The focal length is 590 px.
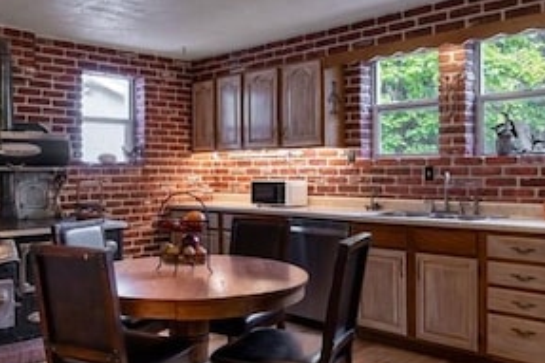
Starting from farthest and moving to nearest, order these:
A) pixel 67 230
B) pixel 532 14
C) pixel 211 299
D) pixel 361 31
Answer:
pixel 361 31
pixel 532 14
pixel 67 230
pixel 211 299

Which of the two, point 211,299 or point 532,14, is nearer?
point 211,299

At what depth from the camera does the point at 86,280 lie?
84.2 inches

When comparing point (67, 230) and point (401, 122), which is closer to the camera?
point (67, 230)

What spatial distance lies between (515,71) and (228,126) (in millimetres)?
2353

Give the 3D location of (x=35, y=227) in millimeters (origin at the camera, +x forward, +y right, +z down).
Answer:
(3736, -1581, 303)

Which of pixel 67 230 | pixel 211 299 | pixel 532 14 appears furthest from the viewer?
pixel 532 14

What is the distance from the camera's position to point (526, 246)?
348 centimetres

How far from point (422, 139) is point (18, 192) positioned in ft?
10.0

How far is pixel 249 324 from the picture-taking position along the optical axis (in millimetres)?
3011

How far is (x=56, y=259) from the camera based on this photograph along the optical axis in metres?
2.18

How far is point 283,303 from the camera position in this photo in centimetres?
239

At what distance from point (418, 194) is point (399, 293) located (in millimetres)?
821

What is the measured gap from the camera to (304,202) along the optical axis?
4.93m

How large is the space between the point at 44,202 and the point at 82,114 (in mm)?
944

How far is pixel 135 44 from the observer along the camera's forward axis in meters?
5.10

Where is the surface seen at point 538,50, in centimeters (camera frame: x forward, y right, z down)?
(403, 166, -83)

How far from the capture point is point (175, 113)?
225 inches

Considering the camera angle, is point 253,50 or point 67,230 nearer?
point 67,230

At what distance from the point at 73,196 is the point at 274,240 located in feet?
7.43

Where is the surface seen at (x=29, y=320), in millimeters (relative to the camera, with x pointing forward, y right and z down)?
(3688, -1603, 913)

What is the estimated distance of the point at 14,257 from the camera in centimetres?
358

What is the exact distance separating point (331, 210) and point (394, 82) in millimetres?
1087
